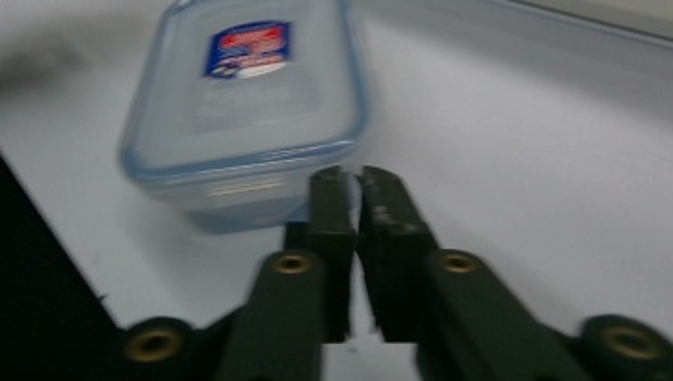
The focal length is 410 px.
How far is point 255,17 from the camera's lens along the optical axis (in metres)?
0.181

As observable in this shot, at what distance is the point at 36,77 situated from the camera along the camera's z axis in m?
0.292

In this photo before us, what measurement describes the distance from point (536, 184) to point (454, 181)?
3.2 cm

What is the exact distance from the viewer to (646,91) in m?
0.186

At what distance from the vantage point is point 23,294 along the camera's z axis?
0.176 m

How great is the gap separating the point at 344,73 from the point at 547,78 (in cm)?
11.6

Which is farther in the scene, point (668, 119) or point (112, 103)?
point (112, 103)

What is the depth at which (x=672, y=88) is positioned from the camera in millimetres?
185

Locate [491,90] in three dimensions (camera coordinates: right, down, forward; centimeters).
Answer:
(7.7, -5.0, 20.3)

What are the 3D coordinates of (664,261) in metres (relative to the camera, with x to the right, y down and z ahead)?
(0.113, 0.024, 0.140)

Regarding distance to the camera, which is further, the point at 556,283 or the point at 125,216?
the point at 125,216

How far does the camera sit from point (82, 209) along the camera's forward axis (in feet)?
0.664

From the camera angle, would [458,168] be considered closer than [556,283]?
No

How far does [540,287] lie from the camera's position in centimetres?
14.2

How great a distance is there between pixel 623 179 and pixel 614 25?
101 mm

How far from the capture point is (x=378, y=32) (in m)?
0.246

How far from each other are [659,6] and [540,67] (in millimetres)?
62

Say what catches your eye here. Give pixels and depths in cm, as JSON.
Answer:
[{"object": "box", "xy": [244, 95], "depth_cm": 15.1}]
